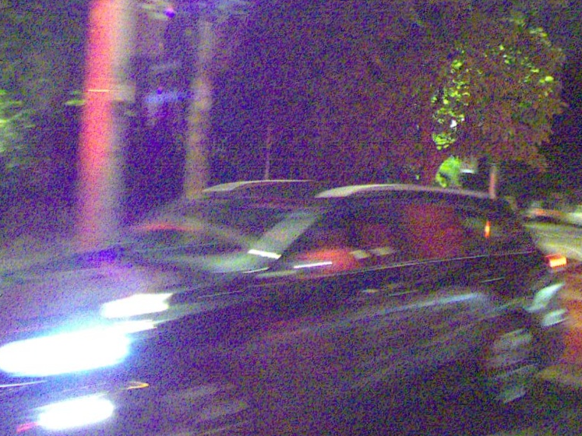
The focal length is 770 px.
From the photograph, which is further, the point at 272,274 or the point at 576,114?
the point at 576,114

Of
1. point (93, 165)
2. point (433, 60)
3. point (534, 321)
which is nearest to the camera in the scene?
point (534, 321)

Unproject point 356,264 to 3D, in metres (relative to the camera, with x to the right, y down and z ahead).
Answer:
(0.35, 0.24, 4.48)

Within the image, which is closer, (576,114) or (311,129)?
(311,129)

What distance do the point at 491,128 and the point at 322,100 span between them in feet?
11.4

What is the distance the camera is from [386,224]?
477 centimetres

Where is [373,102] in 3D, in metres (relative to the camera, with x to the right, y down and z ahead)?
(1.52, -2.14, 15.08)

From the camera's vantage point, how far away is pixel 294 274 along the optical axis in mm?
4166

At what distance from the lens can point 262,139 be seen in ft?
51.6

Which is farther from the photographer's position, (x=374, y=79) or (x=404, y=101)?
(x=404, y=101)

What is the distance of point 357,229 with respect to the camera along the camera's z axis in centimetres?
494

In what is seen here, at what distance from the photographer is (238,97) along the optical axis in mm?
16215

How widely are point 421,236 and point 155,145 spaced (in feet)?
37.5

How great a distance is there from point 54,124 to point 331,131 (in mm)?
5495

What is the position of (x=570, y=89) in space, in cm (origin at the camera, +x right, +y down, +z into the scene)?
(2478, -1138, 7482)

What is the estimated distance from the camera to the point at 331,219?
16.3 ft

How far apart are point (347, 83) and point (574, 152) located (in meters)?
57.3

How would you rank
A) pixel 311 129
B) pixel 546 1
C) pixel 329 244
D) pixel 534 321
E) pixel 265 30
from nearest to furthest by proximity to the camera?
1. pixel 329 244
2. pixel 534 321
3. pixel 265 30
4. pixel 311 129
5. pixel 546 1

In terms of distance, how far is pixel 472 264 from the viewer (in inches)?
206

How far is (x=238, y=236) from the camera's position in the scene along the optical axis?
5.00 metres

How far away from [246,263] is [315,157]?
13296 mm

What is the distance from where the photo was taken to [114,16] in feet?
24.6

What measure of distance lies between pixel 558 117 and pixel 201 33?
2662 inches
